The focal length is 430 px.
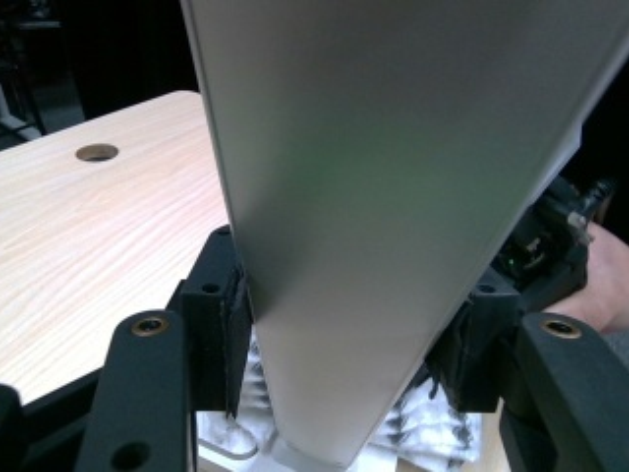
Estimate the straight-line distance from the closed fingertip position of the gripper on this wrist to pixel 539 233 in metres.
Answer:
0.151

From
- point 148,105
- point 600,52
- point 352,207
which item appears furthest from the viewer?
point 148,105

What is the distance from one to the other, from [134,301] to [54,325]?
57 millimetres

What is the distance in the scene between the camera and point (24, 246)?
0.357 metres

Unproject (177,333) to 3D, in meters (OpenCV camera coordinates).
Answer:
(-0.023, 0.016, 0.069)

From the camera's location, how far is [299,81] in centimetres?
4.8

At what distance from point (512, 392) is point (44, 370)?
29.1 centimetres

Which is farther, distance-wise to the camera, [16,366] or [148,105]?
[148,105]

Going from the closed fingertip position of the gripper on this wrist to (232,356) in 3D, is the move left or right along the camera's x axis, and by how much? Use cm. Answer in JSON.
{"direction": "left", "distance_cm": 2.1}

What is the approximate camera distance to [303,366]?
116 millimetres

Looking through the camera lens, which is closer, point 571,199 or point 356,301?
point 356,301

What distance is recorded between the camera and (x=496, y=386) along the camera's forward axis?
0.272 ft

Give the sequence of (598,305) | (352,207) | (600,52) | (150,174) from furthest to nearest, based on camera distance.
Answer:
(150,174) → (598,305) → (352,207) → (600,52)

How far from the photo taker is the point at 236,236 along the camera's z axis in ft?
0.245

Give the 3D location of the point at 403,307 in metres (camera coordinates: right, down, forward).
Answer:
(0.016, 0.013, 0.077)

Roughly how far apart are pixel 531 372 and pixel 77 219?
422 millimetres

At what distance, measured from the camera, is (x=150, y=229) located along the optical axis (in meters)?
0.400

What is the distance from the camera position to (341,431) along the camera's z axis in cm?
17.3

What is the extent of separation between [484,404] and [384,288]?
1.37 inches

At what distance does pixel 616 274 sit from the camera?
11.03 inches

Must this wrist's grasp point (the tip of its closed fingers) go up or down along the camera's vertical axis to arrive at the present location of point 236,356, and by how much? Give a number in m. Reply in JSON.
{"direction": "down", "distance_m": 0.018}

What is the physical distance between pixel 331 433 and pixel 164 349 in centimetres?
13.4

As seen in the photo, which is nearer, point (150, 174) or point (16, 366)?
point (16, 366)

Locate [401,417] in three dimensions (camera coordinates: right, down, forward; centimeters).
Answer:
(4.9, 10.3, 24.3)

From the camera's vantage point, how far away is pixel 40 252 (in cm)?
35.4

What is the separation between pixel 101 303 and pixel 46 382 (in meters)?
0.071

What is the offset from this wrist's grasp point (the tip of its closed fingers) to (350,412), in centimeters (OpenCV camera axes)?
(0.8, 5.4, 3.4)
